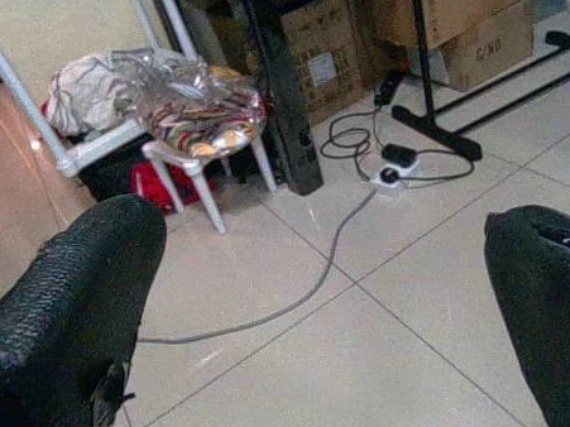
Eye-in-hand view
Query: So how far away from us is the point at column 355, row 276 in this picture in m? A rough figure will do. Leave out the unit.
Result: 1.15
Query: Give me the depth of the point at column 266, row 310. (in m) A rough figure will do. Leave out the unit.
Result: 1.15
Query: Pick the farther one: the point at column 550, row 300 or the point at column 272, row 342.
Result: point at column 272, row 342
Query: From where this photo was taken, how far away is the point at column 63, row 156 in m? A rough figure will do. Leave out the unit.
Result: 1.37
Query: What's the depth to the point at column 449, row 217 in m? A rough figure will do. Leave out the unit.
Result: 1.20
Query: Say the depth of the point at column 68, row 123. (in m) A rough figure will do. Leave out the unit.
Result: 1.43
